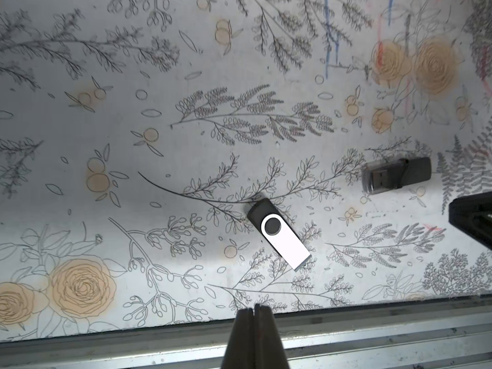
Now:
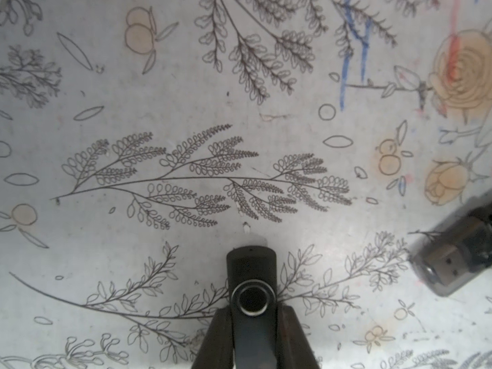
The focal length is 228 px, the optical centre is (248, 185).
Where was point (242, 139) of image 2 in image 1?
[275, 93]
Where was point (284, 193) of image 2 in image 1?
[298, 125]
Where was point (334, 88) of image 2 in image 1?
[322, 66]
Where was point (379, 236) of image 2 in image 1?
[349, 151]
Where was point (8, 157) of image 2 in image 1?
[145, 99]
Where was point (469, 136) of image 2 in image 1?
[392, 95]
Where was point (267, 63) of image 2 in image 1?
[288, 52]
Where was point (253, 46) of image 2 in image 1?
[281, 43]
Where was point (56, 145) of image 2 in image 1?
[173, 93]
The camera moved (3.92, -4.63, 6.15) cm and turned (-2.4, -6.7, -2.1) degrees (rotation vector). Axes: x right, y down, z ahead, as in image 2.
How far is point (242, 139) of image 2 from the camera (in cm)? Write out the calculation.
In image 1: (275, 93)
Lens distortion: small, but non-square pixels can throw off triangulation
Depth ≈ 8.2 cm
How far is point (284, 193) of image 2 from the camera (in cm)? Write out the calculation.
In image 1: (298, 125)
Lens distortion: small
With the camera's turn undone = (298, 125) rotated by (2.4, 6.7, 2.1) degrees = (330, 115)
Parallax in y = 115 - 193 = -78 px
Pixels from centre = 115 - 185 = -70 px
Depth = (focal length × move down - pixels from centre × move ahead) / parallax = (228 × (-4.63) - (-70) × 6.15) / (-78) = (-1055.64 - (-430.5)) / (-78) = -625.14 / (-78) = 8.0 cm
